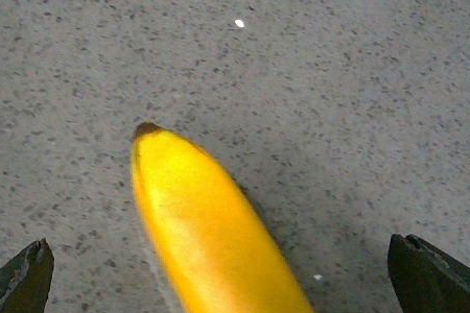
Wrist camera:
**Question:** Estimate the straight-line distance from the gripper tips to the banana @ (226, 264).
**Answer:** 1.7 cm

